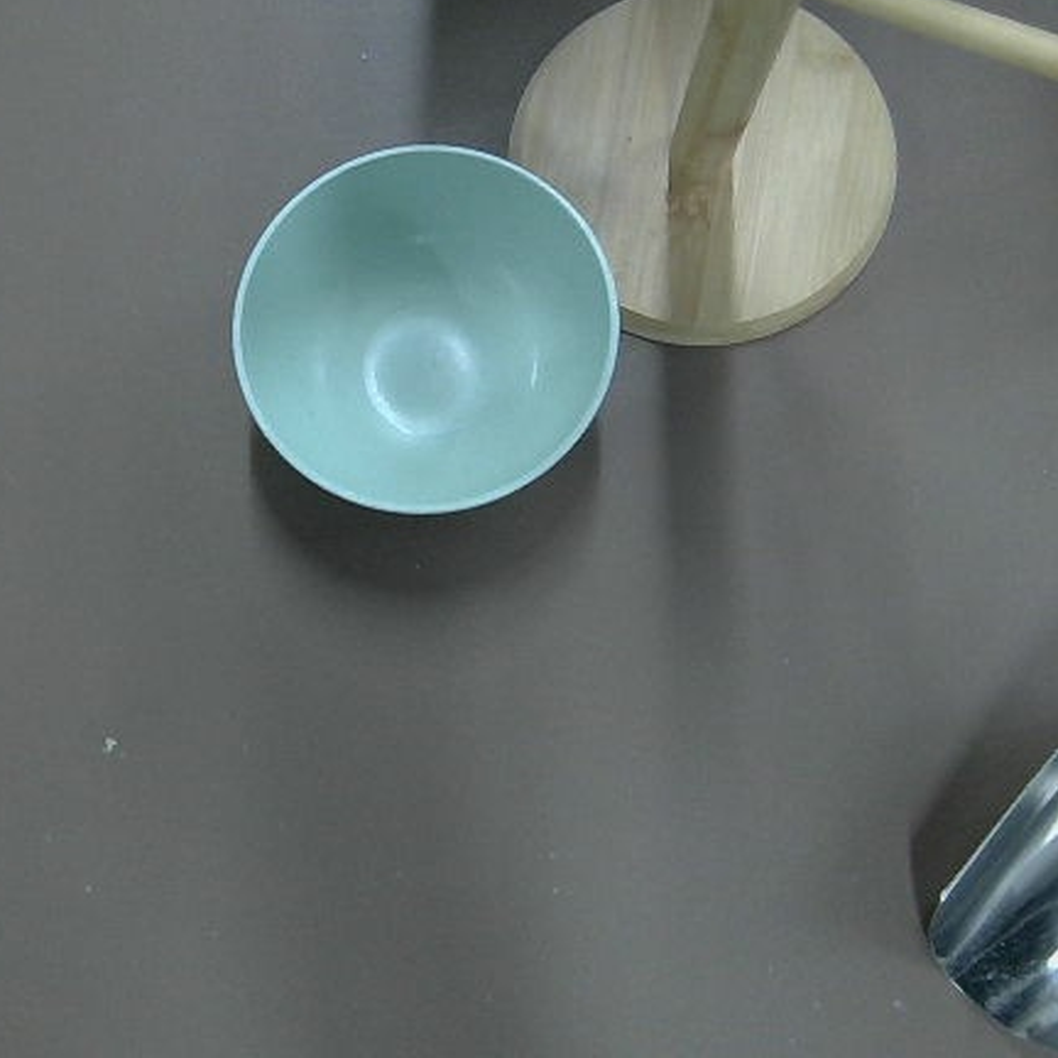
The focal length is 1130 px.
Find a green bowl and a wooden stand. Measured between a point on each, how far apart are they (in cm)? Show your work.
Green bowl: pixel (420, 324), depth ≈ 44.4 cm
Wooden stand: pixel (765, 153), depth ≈ 44.6 cm
Offset in the image plane ≈ 15.2 cm
Depth offset = 44.6 - 44.4 = 0.2 cm
Total distance = √(offset in the image plane² + depth offset²) = √(15.2² + 0.2²) = 15.2 cm
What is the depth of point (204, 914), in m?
0.417
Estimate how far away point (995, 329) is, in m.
0.436
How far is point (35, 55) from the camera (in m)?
0.496
